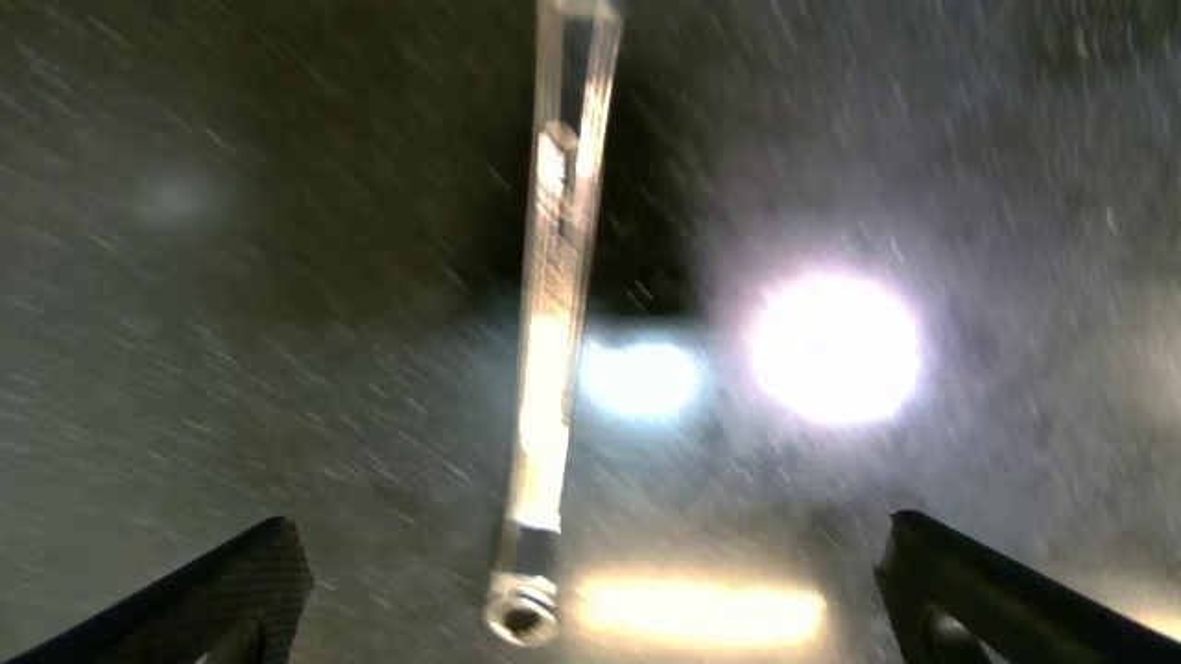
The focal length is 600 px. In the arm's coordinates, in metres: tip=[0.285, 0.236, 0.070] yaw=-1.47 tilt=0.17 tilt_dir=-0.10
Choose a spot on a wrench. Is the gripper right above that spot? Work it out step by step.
Wrench: pixel (550, 332)
Spot straight below the gripper: (586, 400)
Gap right in the image ≈ -0.009 m
Gap up in the image ≈ 0.018 m
Image right, in the arm's axes = (cos(yaw), sin(yaw)) = (cos(-1.47), sin(-1.47)) = (0.101, -0.995)
Image up, in the arm's axes = (-sin(yaw), cos(yaw)) = (0.995, 0.101)
Move = gap right × image right + gap up × image up = -0.009 × (0.101, -0.995) + 0.018 × (0.995, 0.101) = (0.017, 0.011) m
Target = tip + move = (0.285, 0.236) + (0.017, 0.011) = (0.302, 0.247) m
Length of the move = √(0.017² + 0.011²) = 0.02025 m
Lined up (within 0.02 m)? 0.02025 ≥ 0.02, so no
